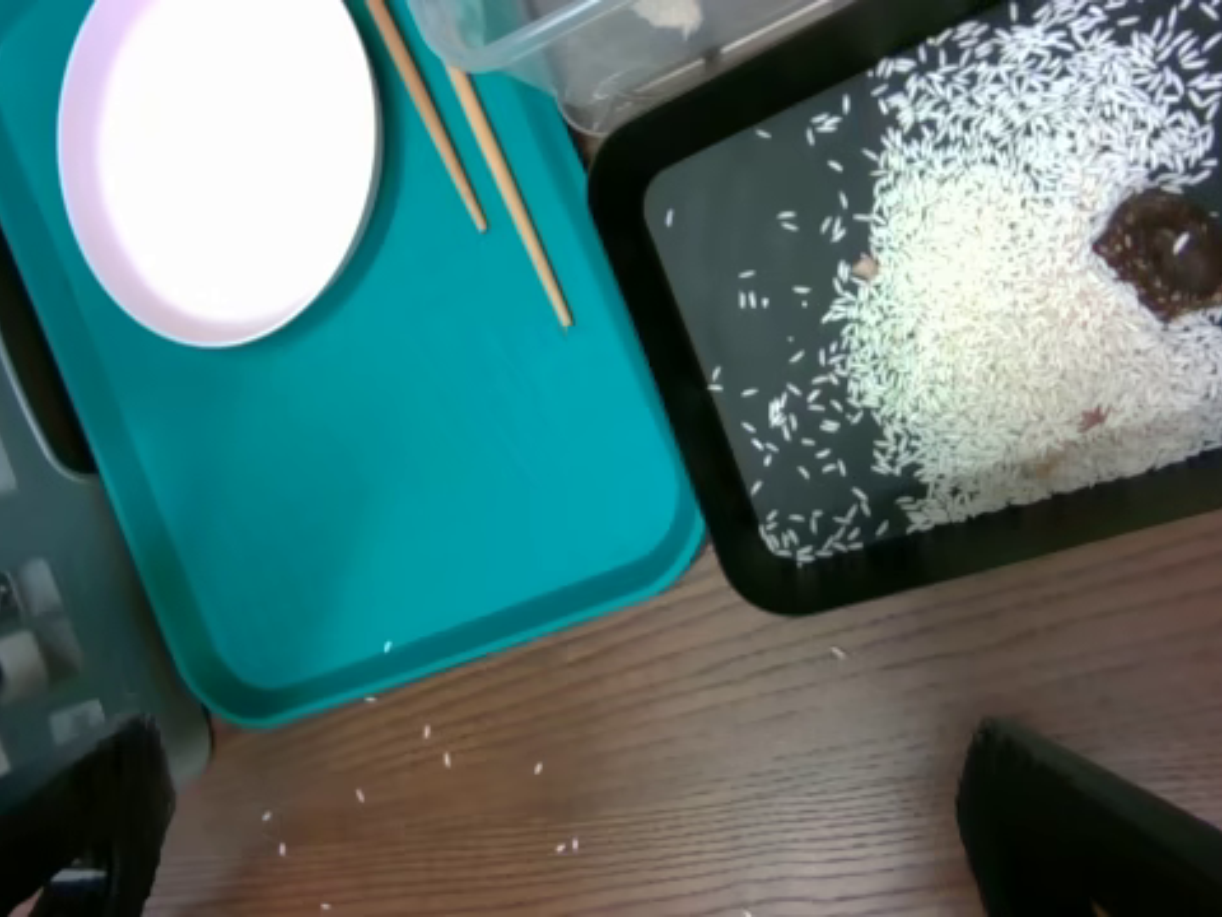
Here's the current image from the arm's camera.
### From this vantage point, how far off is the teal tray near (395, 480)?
15.3 inches.

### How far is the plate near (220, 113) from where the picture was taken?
15.5 inches.

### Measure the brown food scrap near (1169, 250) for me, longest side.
1.7 inches.

